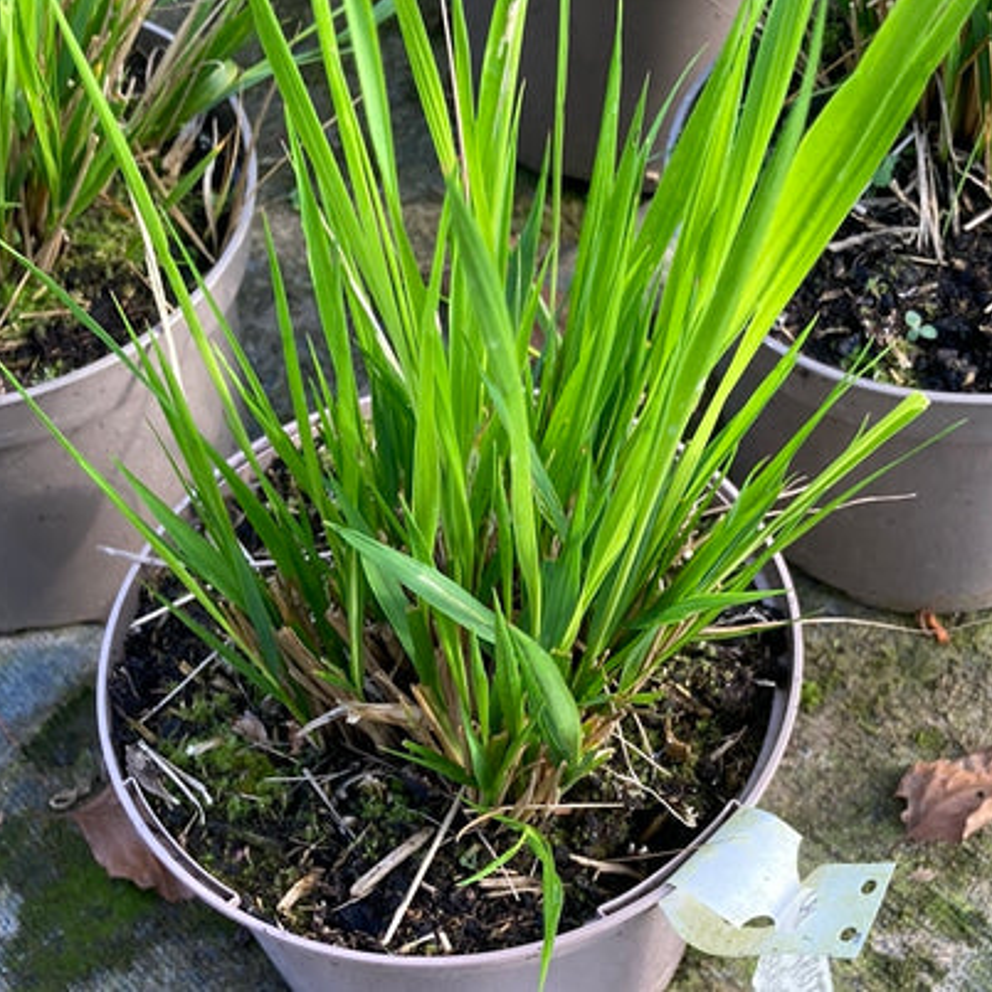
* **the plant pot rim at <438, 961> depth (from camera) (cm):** 57.6
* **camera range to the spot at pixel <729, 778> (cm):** 61.5
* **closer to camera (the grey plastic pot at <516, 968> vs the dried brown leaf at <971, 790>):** grey plastic pot
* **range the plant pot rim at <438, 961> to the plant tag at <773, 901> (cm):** 7.7
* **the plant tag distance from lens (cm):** 56.8
